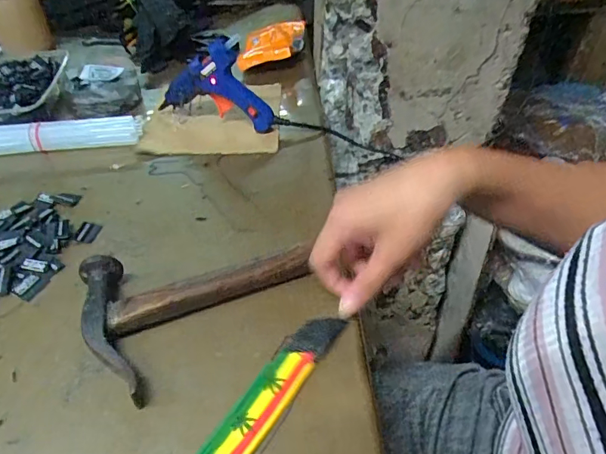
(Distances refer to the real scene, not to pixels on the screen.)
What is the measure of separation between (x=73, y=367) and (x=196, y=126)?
32.4cm

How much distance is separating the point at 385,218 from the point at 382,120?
275mm

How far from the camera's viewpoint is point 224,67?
0.505 meters

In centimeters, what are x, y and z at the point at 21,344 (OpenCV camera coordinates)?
(-20.7, 8.6, 32.8)

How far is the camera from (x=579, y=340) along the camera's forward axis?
0.672ft

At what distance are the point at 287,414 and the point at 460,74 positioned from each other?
0.406 metres

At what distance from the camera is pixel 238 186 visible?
46.9 cm

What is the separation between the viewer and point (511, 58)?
0.515 metres

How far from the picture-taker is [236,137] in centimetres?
52.9

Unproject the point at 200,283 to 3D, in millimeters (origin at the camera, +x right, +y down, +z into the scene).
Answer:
(-78, 43, 348)

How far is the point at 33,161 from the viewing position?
0.526 meters

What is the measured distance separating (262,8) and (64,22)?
405 millimetres

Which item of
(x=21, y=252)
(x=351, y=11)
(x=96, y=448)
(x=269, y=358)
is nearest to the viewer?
(x=96, y=448)

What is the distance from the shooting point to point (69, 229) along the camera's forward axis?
1.367 feet

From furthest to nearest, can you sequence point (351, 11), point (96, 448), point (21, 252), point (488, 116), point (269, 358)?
point (488, 116) → point (351, 11) → point (21, 252) → point (269, 358) → point (96, 448)

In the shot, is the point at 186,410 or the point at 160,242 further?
the point at 160,242

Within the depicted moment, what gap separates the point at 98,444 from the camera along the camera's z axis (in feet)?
0.918

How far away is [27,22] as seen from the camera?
725 mm

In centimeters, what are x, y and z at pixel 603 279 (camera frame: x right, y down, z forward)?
(12.8, 2.2, 20.8)

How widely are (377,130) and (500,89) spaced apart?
0.459 ft

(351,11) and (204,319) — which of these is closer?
(204,319)

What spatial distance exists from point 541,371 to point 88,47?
2.748ft

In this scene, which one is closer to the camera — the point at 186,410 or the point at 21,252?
the point at 186,410
